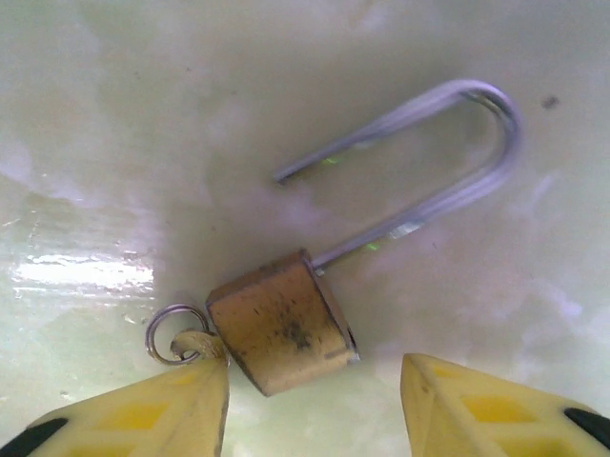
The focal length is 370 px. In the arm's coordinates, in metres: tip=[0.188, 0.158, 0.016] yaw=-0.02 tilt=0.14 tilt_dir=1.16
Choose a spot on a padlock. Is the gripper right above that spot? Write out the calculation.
Padlock: pixel (280, 324)
Where the gripper would land: (314, 374)
Offset right in the image ~ -0.007 m
Offset up in the image ~ 0.018 m
Image right, in the arm's axes = (cos(yaw), sin(yaw)) = (cos(-0.02), sin(-0.02)) = (1.000, -0.020)
Image up, in the arm's axes = (-sin(yaw), cos(yaw)) = (0.020, 1.000)
Move = offset right * image right + offset up * image up = -0.007 * (1.000, -0.020) + 0.018 * (0.020, 1.000) = (-0.007, 0.018) m
Goal = tip + move = (0.188, 0.158) + (-0.007, 0.018) = (0.181, 0.176) m
Distance to move = sqrt((-0.007)**2 + 0.018**2) = 0.019 m
Lined up (within 0.02 m)? 0.019 < 0.02, so yes
